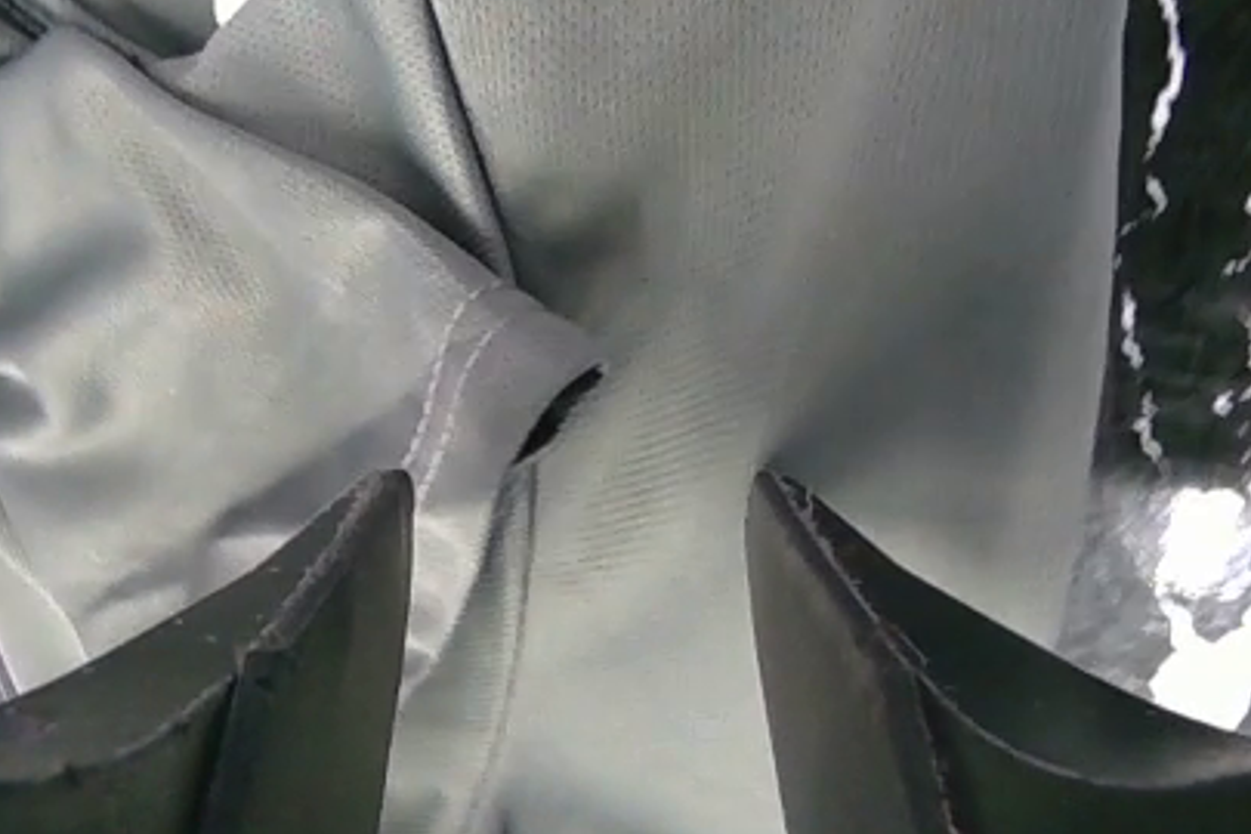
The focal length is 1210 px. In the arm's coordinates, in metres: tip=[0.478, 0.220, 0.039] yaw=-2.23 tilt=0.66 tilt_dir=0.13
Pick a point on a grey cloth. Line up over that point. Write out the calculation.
Grey cloth: pixel (684, 66)
Spot straight below the gripper: (645, 431)
Gap right in the picture ≈ 0.006 m
Gap up in the picture ≈ 0.050 m
Picture right, in the arm's axes = (cos(yaw), sin(yaw)) = (cos(-2.23), sin(-2.23)) = (-0.612, -0.790)
Picture up, in the arm's axes = (-sin(yaw), cos(yaw)) = (0.790, -0.612)
Move = gap right * picture right + gap up * picture up = 0.006 * (-0.612, -0.790) + 0.050 * (0.790, -0.612) = (0.036, -0.035) m
Target = tip + move = (0.478, 0.220) + (0.036, -0.035) = (0.514, 0.185) m
Distance to move = sqrt(0.036^2 + (-0.035)^2) = 0.050 m
Lined up already (within 0.02 m)? 0.050 >= 0.02, so no
